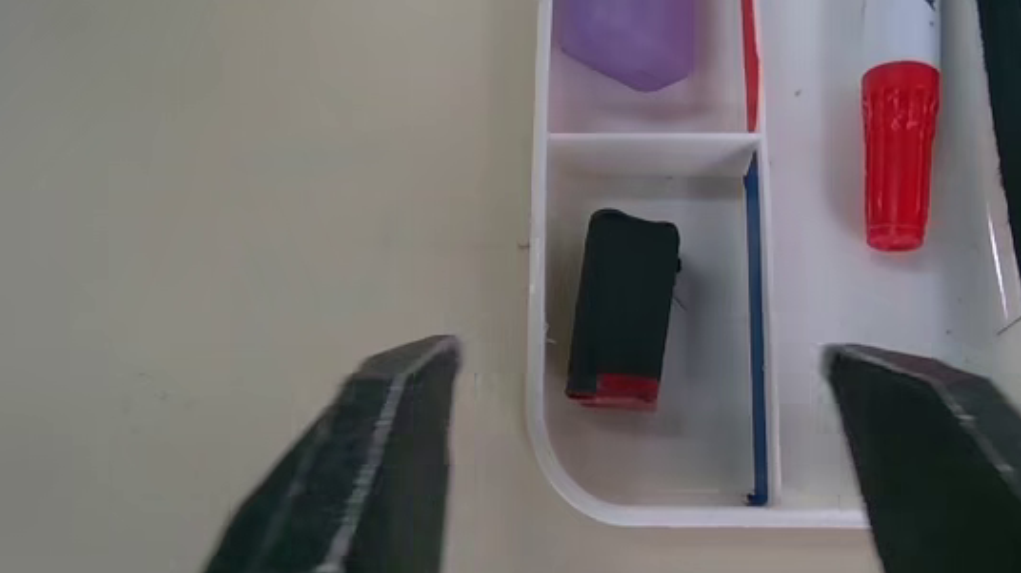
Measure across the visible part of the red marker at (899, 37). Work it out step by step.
Actual size ~ 1.2 cm
Opposite edges: (866, 37), (939, 38)
Apparent size = sqrt((939 - 866)**2 + (38 - 37)**2) = 73 px
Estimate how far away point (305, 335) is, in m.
0.136
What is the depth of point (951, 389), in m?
0.077
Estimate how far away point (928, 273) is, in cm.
13.1
